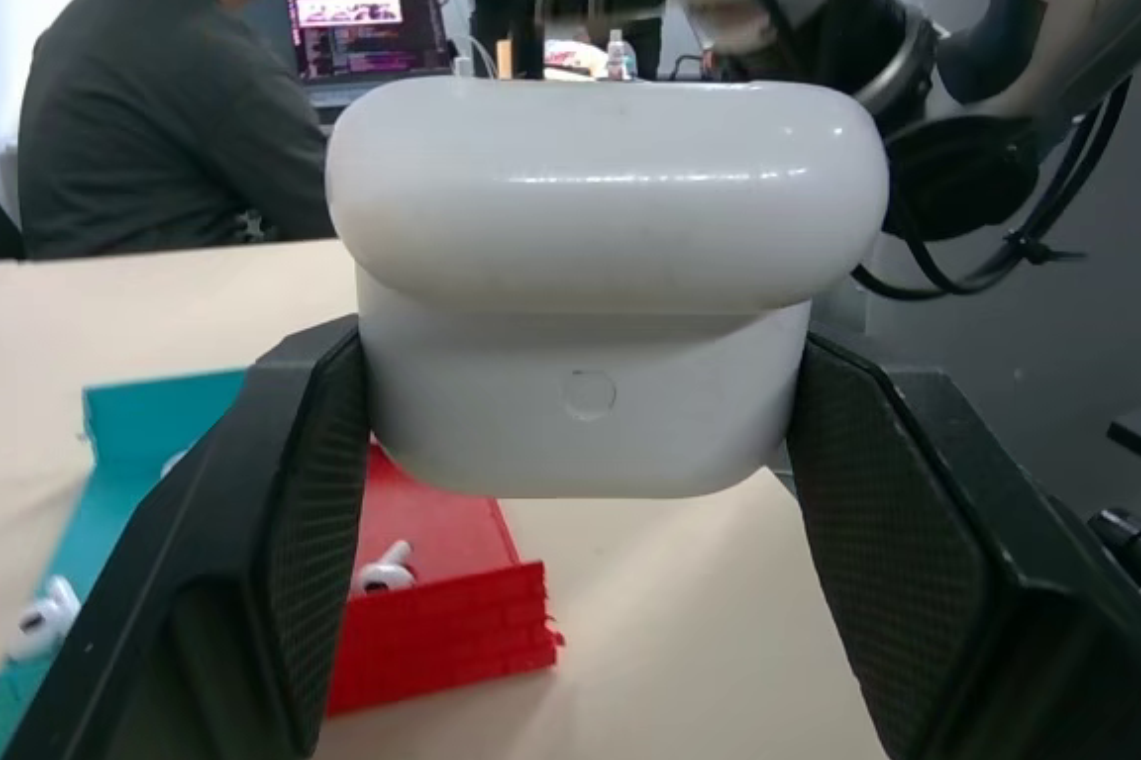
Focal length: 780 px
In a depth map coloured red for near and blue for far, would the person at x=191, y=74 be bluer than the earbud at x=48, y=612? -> Yes
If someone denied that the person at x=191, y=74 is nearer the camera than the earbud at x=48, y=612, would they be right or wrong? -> Right
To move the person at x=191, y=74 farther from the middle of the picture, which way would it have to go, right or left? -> Left
